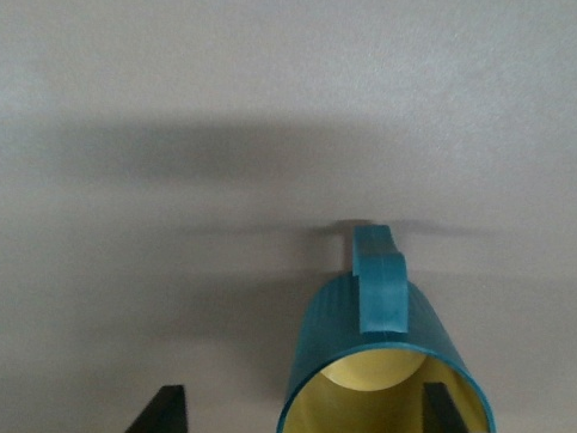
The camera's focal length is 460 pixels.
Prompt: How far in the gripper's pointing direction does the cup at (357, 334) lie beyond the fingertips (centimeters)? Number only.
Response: 1.1

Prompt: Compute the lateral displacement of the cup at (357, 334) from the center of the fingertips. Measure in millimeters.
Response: right: 19

